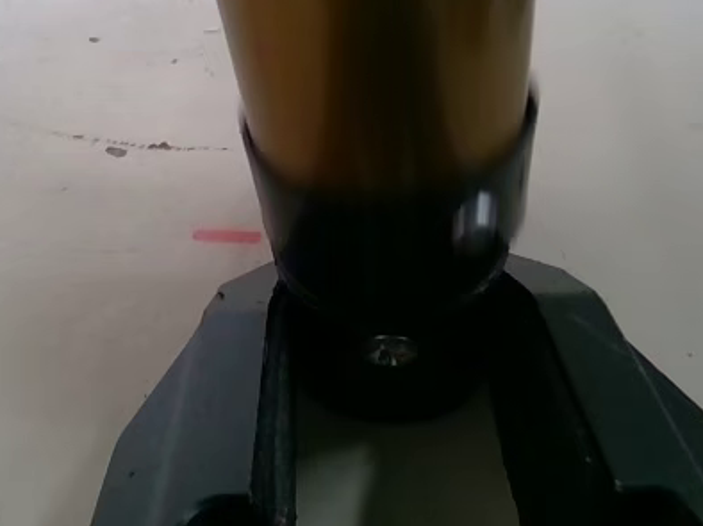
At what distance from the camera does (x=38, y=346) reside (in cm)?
10.2

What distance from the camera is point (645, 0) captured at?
16.3 centimetres

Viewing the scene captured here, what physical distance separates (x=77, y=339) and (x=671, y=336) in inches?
3.46

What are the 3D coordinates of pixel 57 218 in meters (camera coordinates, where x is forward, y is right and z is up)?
(0.118, -0.050, 0.008)

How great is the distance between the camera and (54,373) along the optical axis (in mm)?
99

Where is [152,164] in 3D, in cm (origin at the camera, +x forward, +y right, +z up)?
(12.6, -3.6, 1.8)

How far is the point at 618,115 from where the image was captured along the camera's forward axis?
0.138 metres

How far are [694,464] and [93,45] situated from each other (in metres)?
0.140

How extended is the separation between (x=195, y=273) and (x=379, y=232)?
53 mm

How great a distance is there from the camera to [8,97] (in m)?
0.139

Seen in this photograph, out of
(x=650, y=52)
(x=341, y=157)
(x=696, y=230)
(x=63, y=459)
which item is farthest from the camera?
(x=650, y=52)

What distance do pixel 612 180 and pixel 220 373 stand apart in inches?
3.45

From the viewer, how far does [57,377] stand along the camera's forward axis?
99 mm

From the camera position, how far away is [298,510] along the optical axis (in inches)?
3.46

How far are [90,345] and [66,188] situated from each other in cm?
3.5

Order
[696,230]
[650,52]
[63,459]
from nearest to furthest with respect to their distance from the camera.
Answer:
[63,459] < [696,230] < [650,52]

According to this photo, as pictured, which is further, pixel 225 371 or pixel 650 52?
pixel 650 52

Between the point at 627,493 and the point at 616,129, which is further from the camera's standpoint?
the point at 616,129

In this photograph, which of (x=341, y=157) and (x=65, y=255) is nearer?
(x=341, y=157)

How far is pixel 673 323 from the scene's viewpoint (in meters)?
0.108

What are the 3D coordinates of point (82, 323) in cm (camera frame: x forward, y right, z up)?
(10.5, -4.0, -0.9)

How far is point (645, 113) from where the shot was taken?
0.453ft
